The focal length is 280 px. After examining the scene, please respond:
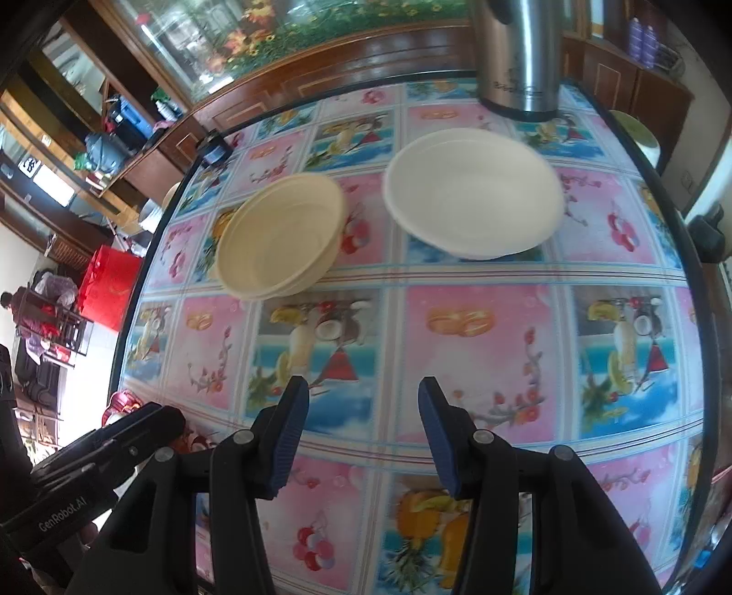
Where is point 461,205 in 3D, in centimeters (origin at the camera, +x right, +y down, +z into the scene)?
(9.2, -9.8, 24.1)

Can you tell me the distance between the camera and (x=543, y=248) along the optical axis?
0.678ft

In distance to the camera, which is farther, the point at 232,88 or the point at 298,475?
the point at 232,88

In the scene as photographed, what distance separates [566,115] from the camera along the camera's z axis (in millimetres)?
252

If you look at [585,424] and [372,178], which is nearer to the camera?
[585,424]

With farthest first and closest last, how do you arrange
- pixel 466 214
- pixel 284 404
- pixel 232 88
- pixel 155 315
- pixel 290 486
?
pixel 232 88 → pixel 155 315 → pixel 466 214 → pixel 290 486 → pixel 284 404

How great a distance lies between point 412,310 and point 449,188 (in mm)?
127

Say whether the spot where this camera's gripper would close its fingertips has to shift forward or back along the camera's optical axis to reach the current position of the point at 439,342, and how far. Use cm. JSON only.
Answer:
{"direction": "forward", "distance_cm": 7.9}

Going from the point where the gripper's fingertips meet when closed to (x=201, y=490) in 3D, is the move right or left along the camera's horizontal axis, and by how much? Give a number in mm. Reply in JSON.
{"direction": "left", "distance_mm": 51}

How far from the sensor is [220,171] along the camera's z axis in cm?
42.3

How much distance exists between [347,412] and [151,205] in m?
2.025

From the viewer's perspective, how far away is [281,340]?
0.822 ft

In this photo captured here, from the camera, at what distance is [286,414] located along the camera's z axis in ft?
0.299

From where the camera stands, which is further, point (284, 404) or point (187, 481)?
point (284, 404)

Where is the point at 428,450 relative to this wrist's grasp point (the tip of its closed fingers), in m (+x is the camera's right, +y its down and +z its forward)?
(0.046, 0.065, 0.052)

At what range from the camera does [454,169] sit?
23.8 centimetres

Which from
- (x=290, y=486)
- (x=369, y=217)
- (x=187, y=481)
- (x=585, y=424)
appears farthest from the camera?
(x=369, y=217)

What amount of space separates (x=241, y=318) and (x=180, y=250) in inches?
8.32

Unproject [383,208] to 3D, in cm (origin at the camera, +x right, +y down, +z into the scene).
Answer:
(2.1, -10.1, 27.1)

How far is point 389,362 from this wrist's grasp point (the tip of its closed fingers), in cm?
8.7

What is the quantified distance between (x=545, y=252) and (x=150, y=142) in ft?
5.271

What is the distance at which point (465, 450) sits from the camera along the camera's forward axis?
0.073 m

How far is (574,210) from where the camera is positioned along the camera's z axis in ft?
0.682

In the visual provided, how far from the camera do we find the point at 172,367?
0.287m

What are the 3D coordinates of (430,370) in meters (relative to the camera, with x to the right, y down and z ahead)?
(0.050, 0.045, 0.203)

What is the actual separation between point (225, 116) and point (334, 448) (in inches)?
56.21

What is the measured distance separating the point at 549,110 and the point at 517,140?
0.281 ft
